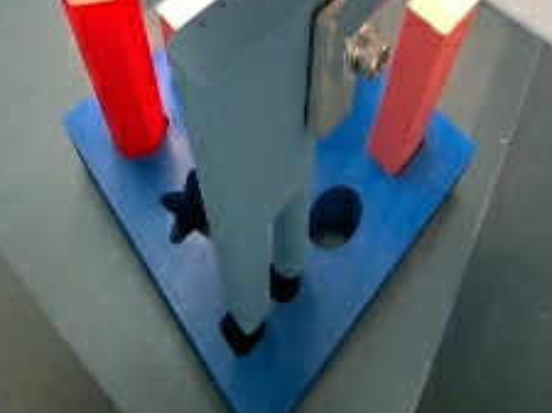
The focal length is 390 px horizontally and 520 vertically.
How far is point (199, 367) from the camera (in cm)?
26.6
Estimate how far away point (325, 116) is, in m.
0.14
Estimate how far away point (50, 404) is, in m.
0.22
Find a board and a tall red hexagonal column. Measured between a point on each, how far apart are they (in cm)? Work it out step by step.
Board: at (339, 306), depth ≈ 23.8 cm
Tall red hexagonal column: at (116, 55), depth ≈ 22.3 cm
Gap in the image plane ≈ 17.4 cm
Depth gap = 23.8 − 22.3 = 1.5 cm
Total distance = √(gap in the image plane² + depth gap²) = √(17.4² + 1.5²) = 17.5 cm
